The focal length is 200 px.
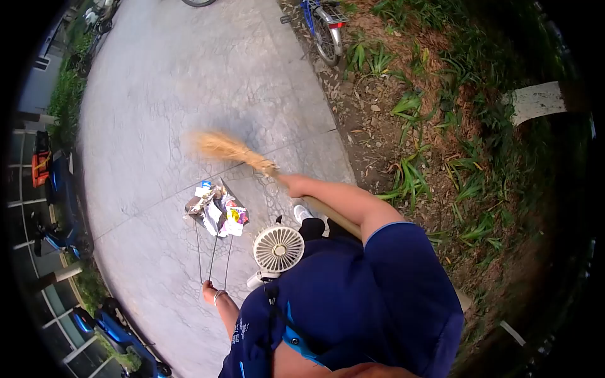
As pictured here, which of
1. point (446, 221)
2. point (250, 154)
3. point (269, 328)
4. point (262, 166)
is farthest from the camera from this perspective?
point (446, 221)

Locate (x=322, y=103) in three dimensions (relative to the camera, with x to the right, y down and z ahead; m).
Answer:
(0.124, -0.607, 1.277)

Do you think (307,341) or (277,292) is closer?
(307,341)

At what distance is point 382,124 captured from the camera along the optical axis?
1281mm

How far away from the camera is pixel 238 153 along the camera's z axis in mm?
921

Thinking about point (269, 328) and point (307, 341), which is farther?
point (269, 328)

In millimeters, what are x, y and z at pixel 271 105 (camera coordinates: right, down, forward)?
(-238, -589, 1280)

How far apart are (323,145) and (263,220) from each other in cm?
66.7

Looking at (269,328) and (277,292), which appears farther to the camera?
(277,292)

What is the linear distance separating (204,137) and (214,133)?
10.1cm

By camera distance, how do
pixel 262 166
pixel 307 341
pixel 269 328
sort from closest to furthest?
pixel 307 341 → pixel 269 328 → pixel 262 166

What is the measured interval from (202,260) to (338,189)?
1.417 meters

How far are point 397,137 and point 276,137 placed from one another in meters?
0.869

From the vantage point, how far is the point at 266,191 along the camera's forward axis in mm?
1331

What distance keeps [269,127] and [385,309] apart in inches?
51.49

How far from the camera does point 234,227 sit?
0.956m

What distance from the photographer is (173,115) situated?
4.222 ft

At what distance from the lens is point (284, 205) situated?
1.317 m

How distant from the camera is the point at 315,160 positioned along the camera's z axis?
51.59 inches

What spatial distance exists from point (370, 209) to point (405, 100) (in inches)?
46.18

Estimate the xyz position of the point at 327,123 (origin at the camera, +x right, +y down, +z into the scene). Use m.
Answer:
(0.153, -0.455, 1.284)

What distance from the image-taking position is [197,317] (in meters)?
1.316

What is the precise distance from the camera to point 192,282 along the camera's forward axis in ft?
4.394
